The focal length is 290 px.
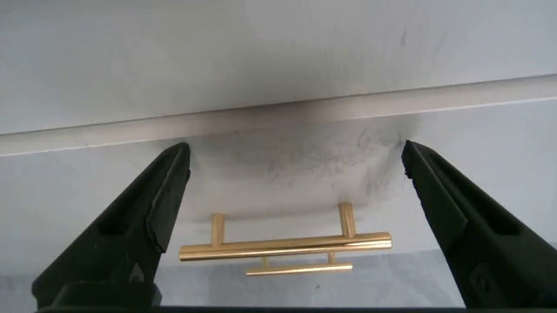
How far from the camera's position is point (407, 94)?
15.5 centimetres

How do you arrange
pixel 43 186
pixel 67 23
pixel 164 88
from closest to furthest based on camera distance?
pixel 67 23
pixel 164 88
pixel 43 186

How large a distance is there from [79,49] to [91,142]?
0.06 meters

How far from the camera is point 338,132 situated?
16.0cm

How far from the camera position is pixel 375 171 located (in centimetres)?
19.2

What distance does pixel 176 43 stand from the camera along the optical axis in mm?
124

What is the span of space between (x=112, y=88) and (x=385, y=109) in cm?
14.0

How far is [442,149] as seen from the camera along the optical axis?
6.85 inches

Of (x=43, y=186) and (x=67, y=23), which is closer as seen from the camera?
(x=67, y=23)

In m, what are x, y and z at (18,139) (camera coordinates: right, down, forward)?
(-0.148, -0.009, 0.163)

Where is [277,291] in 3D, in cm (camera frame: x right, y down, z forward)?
(0.1, 30.2, 63.5)

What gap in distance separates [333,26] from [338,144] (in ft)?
0.22

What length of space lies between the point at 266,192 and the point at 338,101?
0.284ft

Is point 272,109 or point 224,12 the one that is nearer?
point 224,12

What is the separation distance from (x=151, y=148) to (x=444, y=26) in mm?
159

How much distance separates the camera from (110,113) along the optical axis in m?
0.15

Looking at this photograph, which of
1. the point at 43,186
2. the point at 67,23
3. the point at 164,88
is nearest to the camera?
the point at 67,23

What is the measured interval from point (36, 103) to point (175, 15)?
97 mm

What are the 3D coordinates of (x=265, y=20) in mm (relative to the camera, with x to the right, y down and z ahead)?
(-5, -56, 118)

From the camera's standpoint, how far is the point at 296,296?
620mm

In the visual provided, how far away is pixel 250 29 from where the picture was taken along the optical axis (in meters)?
0.12

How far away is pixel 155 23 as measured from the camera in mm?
115
